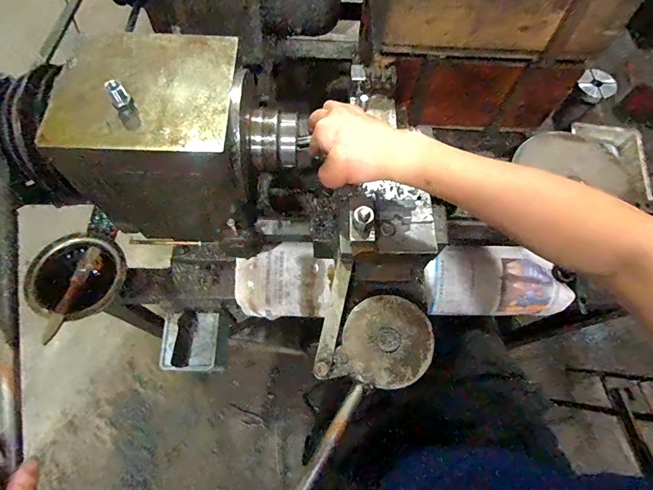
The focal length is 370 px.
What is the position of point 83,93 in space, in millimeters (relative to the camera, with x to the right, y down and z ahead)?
(-242, -151, 369)

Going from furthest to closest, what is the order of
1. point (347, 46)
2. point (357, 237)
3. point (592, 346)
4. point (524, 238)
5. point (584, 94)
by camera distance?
point (347, 46), point (584, 94), point (592, 346), point (357, 237), point (524, 238)

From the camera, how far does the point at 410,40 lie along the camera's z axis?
543 millimetres

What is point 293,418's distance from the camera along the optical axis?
1218mm

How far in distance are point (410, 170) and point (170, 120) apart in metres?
0.233

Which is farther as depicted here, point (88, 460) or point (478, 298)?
point (88, 460)

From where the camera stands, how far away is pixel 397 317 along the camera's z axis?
417 mm

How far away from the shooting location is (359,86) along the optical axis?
0.552m

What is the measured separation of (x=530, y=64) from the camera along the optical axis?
601mm

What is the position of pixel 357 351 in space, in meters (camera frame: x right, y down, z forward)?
(0.034, 0.117, 0.404)

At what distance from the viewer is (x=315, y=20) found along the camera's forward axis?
0.612 metres

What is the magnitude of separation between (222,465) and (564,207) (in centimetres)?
123.7

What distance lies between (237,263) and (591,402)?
0.581 m

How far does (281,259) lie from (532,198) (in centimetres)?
37.8

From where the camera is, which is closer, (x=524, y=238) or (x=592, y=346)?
(x=524, y=238)

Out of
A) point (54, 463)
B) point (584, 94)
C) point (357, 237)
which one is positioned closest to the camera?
point (357, 237)

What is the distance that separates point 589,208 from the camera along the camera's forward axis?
0.289m

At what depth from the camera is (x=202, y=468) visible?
1146 mm

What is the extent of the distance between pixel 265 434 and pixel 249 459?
0.084m

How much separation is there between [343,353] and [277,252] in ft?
0.765

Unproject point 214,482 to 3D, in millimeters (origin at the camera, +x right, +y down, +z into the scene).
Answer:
(-344, 729, 1135)

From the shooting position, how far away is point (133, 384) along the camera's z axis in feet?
4.028
